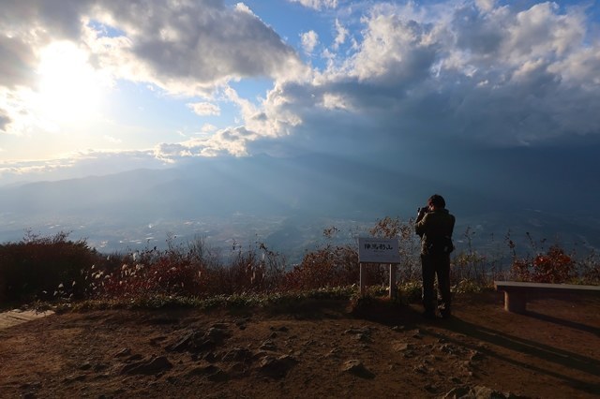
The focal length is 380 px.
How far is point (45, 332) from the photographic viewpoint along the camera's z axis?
21.7 ft

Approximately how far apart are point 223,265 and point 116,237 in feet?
129

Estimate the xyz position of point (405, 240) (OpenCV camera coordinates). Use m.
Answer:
(2.66, 1.03, 9.66)

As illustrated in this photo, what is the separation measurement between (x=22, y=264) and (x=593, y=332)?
1367cm

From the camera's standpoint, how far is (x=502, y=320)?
597cm

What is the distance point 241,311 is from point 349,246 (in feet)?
12.8

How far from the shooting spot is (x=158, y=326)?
641cm

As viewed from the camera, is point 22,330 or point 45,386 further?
point 22,330

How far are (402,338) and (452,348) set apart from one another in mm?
678

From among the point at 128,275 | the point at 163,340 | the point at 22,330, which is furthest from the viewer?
the point at 128,275

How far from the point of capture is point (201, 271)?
9586 mm

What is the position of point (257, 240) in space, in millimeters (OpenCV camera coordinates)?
(-1283, 1227, 11523)

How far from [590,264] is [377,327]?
6.46 metres

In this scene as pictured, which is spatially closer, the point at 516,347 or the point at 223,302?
the point at 516,347

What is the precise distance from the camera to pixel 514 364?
4.45 metres

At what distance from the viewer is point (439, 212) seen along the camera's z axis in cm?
618

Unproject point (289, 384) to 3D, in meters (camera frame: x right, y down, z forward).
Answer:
(-0.11, 1.97, 4.08)

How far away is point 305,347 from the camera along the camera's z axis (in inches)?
198

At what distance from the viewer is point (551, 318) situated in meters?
6.06

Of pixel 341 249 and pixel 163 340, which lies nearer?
pixel 163 340

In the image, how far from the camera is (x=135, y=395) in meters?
3.98

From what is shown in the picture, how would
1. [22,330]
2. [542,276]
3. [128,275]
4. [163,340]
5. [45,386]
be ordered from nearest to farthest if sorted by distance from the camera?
[45,386]
[163,340]
[22,330]
[542,276]
[128,275]

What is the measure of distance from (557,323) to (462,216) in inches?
2276
